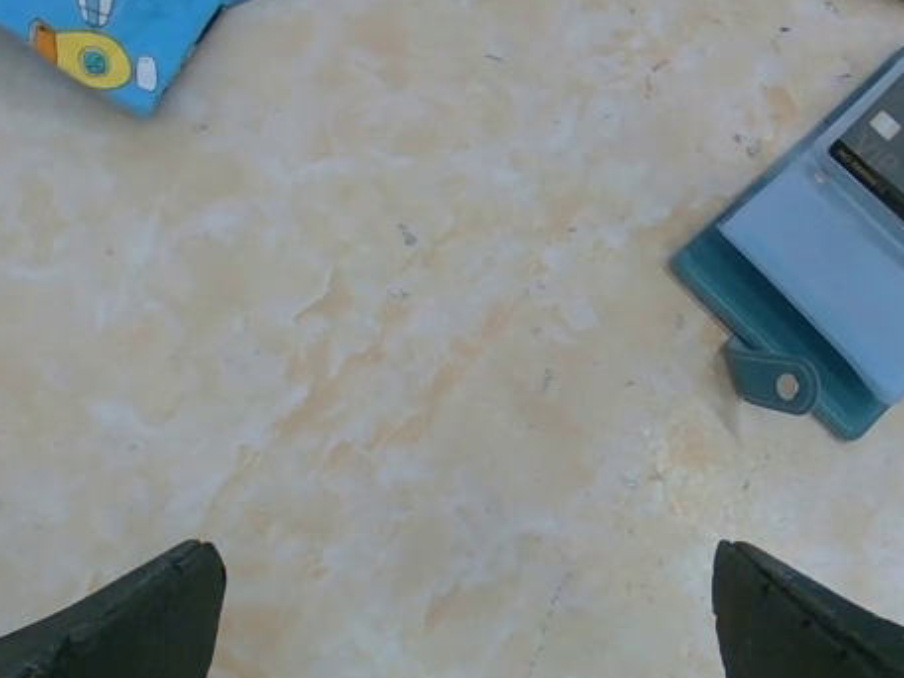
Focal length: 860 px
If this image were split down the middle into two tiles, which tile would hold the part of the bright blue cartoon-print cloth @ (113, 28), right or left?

left

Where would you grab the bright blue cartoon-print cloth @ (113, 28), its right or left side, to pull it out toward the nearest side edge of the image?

left

